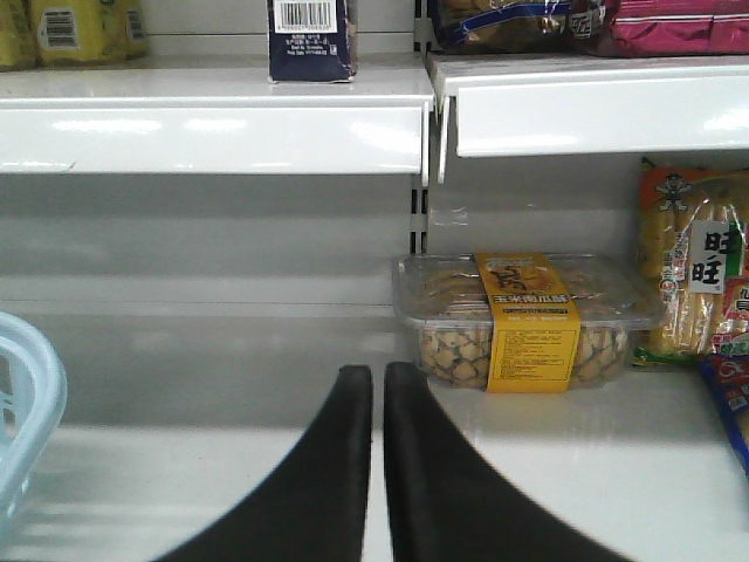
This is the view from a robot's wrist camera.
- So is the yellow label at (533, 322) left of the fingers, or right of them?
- The yellow label at (533, 322)? right.
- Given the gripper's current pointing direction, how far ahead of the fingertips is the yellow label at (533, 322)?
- It's 338 millimetres.
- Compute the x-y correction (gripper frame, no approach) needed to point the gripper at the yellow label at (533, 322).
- The gripper should go 137 millimetres right and 156 millimetres down.
